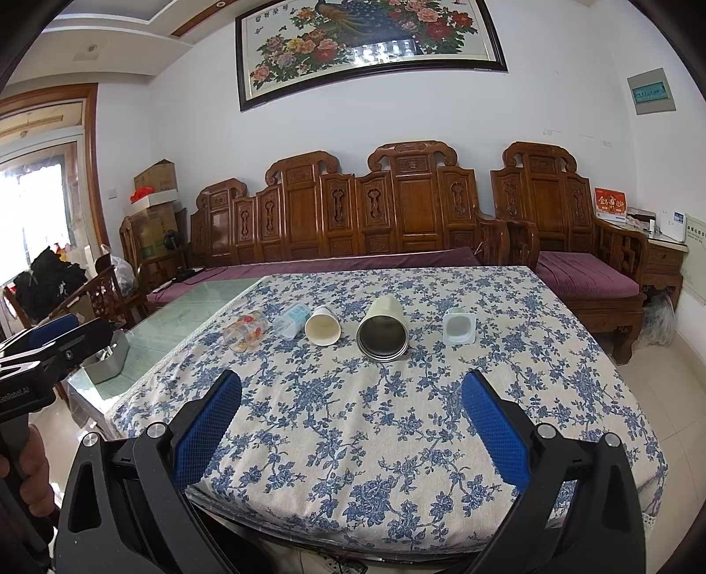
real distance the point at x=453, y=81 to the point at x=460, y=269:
127cm.
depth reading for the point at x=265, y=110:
151cm.
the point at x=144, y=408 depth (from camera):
39cm.
